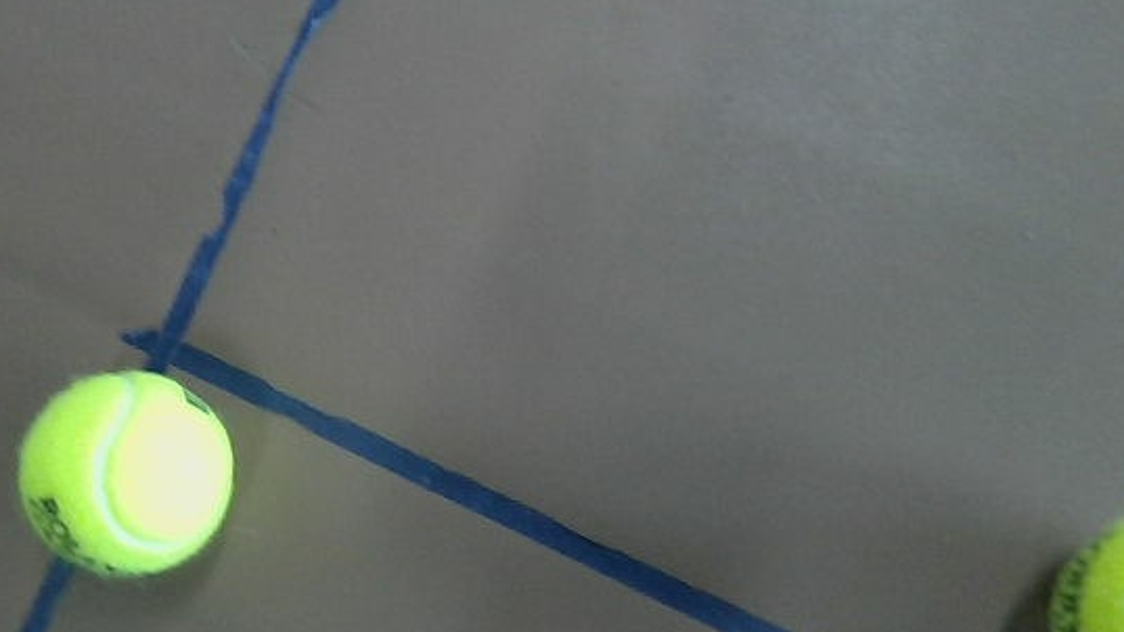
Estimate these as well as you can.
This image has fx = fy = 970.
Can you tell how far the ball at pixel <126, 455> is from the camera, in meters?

0.305

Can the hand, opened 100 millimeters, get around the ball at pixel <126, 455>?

yes

